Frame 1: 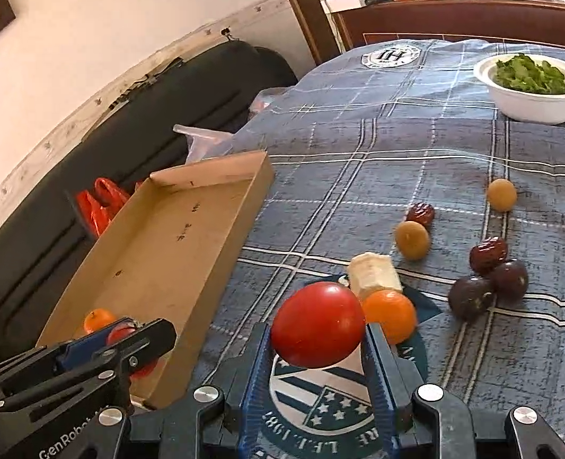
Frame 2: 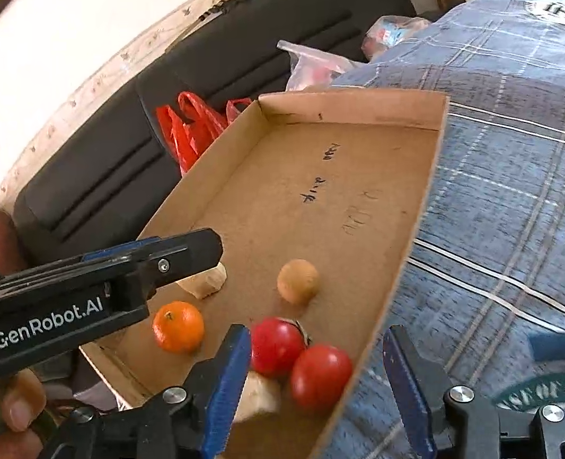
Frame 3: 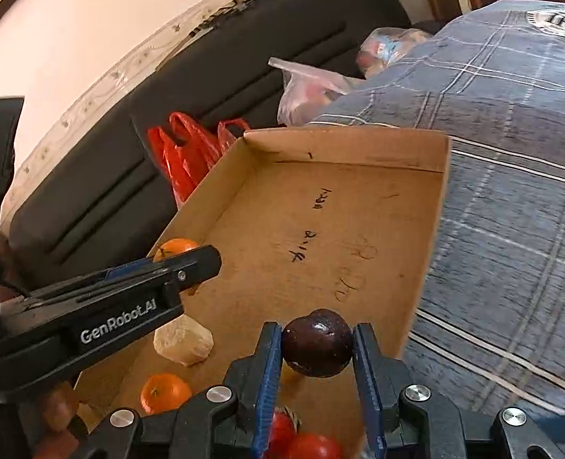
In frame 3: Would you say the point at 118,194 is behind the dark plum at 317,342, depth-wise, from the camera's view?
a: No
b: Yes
b
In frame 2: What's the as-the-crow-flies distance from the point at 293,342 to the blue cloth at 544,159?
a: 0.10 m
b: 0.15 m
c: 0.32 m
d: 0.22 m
d
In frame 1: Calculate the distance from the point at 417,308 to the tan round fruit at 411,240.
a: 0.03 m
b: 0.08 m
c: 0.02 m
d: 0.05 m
d
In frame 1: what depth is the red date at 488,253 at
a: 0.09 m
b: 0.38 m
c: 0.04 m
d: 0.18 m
d
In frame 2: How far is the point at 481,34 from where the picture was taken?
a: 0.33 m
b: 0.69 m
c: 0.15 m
a
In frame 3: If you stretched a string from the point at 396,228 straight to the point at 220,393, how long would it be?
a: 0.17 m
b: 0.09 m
a
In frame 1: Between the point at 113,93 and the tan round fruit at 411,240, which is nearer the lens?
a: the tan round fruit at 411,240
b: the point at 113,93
a
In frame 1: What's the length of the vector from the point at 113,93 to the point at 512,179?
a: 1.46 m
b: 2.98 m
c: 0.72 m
a
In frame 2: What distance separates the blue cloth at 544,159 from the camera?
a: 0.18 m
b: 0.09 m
a
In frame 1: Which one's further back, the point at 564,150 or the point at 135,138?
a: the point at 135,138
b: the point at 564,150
a
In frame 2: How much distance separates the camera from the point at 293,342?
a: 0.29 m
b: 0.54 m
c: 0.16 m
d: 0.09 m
c
